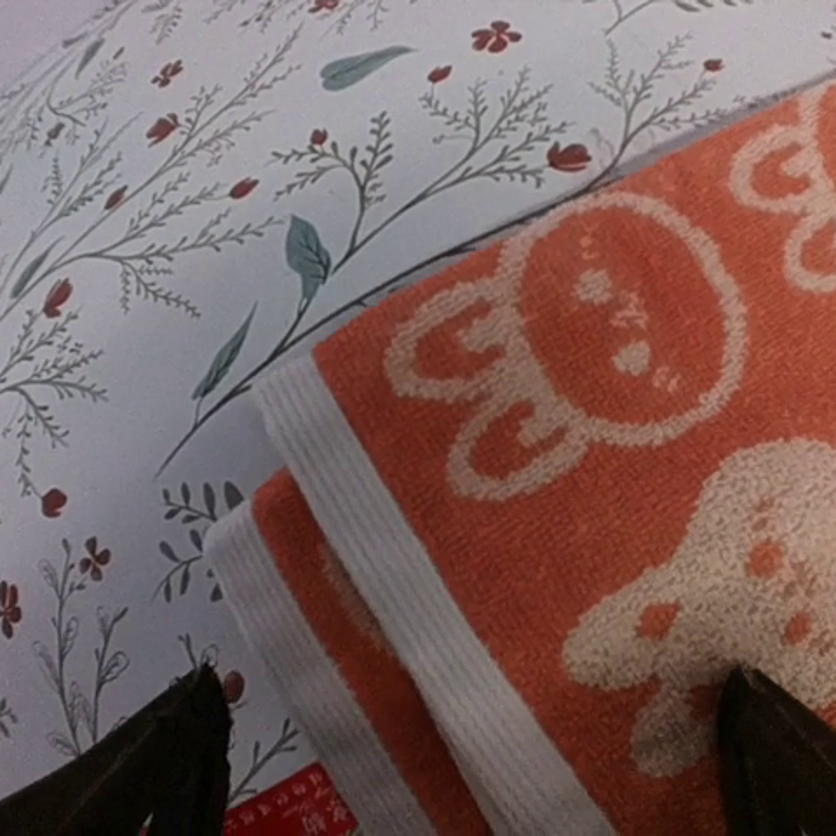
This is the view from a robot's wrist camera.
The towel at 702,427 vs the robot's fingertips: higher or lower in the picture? Higher.
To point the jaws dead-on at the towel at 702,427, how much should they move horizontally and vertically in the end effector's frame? Right: 4.0 centimeters, up: 4.2 centimeters.
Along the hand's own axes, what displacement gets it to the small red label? Left: 3.5 centimeters, down: 3.1 centimeters, back: 0.6 centimeters.
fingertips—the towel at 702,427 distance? 6.3 centimeters.
